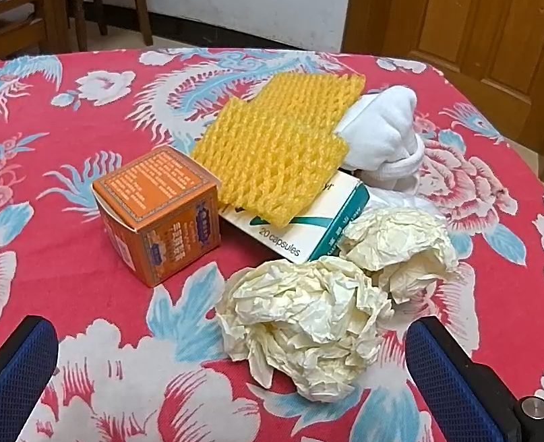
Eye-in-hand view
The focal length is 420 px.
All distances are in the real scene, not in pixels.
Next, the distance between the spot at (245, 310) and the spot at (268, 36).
165.7cm
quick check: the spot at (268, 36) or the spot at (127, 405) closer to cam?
the spot at (127, 405)
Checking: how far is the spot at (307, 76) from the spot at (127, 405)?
22.9cm
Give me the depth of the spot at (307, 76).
27.4cm
